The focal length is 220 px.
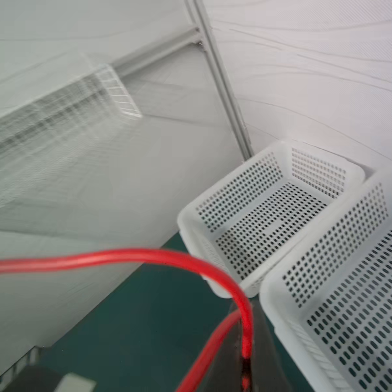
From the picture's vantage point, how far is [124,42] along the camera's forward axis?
0.50 m

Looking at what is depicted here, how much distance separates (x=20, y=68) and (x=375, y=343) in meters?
0.71

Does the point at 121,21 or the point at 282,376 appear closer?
the point at 282,376

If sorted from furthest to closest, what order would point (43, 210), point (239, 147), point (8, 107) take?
1. point (239, 147)
2. point (43, 210)
3. point (8, 107)

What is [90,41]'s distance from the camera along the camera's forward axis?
47.4 cm

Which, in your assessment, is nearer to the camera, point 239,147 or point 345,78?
point 345,78

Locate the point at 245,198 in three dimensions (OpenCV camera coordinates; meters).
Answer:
(0.135, 0.008, 0.573)

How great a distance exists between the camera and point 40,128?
480 mm

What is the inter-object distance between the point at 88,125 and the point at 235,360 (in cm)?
53.1

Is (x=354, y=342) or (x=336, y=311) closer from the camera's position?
(x=354, y=342)

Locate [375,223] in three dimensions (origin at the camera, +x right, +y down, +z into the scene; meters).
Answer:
(0.340, 0.050, 0.358)

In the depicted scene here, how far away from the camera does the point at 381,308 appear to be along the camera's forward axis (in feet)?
0.97

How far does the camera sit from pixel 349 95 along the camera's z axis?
0.34 metres

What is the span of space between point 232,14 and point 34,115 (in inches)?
16.53

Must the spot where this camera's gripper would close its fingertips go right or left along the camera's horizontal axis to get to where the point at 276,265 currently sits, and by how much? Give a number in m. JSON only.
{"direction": "right", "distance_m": 0.107}

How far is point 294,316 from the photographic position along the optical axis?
33.4cm

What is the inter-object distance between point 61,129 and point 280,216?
49.6 cm

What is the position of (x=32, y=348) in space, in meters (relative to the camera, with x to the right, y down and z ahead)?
(-0.369, 0.333, 0.618)

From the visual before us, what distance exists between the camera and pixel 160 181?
628mm

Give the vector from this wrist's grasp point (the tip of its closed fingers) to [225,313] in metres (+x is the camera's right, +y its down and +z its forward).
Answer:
(0.040, 0.166, 0.338)

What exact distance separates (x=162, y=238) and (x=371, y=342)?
0.54 metres

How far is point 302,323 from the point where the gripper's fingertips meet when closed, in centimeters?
32.3

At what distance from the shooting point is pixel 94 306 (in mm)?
653

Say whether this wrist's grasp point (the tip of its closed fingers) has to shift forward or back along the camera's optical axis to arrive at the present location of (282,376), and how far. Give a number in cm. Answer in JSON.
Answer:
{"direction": "back", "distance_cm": 3.8}

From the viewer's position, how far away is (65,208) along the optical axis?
0.55m

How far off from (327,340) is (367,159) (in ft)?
1.06

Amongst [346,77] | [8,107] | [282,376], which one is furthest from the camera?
[8,107]
